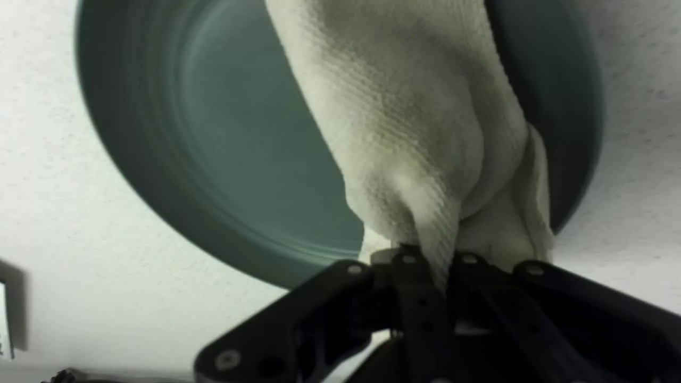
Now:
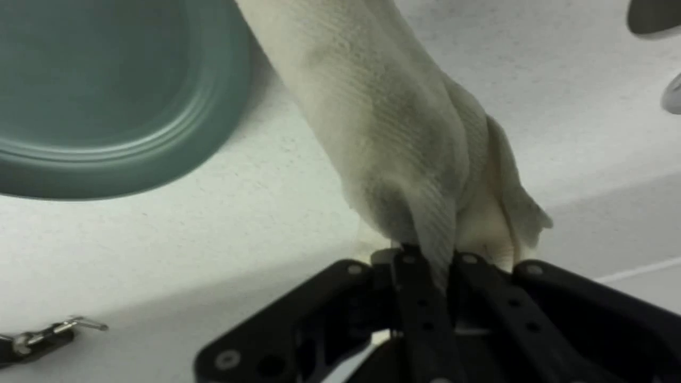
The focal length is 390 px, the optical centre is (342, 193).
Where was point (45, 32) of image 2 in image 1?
hidden
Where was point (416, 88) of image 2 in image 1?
moved
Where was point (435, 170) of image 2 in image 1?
moved
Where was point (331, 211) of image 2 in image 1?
hidden
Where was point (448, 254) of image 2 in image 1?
on the gripper
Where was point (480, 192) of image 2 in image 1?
moved
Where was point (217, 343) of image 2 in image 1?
on the gripper
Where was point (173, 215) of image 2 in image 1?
hidden
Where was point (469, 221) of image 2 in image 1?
moved
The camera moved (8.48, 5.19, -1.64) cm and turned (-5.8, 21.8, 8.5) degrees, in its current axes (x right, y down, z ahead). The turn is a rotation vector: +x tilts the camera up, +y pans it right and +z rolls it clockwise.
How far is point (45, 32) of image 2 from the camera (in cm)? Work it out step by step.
Same point in image 1: hidden, so can't triangulate
Depth ≈ 22.6 cm
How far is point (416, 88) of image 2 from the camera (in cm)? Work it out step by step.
Same point in image 1: it moved, so can't triangulate
Depth ≈ 14.3 cm
